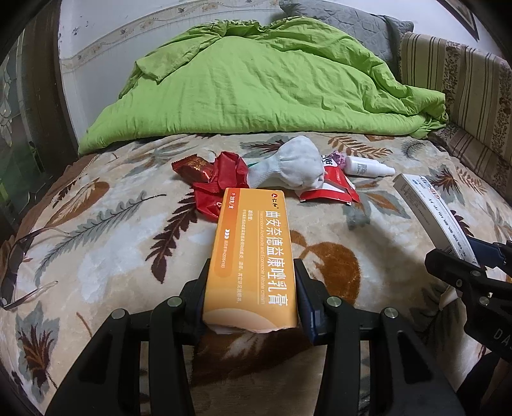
[request] If the two vertical halves of the frame changed places, would the small white spray bottle at (365, 166) be found to the right of the centre line?
A. yes
B. no
[reply] B. no
[request] Which image half, left or right, should the arm drop a lid in so it is on the other side from the small white spray bottle at (365, 166)?
A. right
B. left
[reply] B. left
